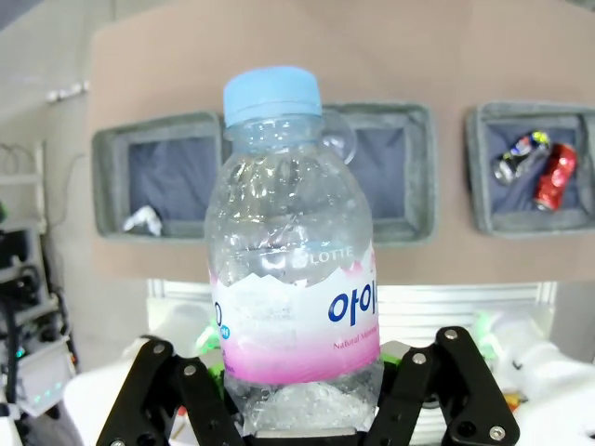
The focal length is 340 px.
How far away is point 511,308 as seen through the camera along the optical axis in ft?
2.246

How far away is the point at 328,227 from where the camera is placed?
0.102 m

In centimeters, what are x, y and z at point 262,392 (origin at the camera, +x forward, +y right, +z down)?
(9.8, -1.0, 5.1)

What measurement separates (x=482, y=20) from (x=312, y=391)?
69.5 cm

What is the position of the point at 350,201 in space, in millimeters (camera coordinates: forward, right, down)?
(110, 18, -9)

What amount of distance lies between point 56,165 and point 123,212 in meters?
1.579

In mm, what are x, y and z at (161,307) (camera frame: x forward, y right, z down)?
(843, -354, 203)

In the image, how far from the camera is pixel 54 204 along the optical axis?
1.763m

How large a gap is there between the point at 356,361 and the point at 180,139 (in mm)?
613

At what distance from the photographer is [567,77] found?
471mm

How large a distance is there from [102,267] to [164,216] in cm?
22.5

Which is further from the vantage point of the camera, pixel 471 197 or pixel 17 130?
pixel 17 130

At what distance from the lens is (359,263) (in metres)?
0.106

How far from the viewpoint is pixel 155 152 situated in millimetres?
636

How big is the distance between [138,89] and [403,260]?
0.635m

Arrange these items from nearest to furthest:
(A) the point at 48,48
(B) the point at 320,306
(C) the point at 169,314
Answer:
(B) the point at 320,306, (C) the point at 169,314, (A) the point at 48,48

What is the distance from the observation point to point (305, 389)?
9.7 centimetres

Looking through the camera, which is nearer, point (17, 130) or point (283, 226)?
point (283, 226)

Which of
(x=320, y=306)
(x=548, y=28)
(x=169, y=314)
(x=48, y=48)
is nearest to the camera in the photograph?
(x=320, y=306)

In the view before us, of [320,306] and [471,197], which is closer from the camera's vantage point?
[320,306]

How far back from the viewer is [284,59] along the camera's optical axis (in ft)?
1.881

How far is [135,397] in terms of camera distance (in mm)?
88

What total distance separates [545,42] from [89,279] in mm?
2271
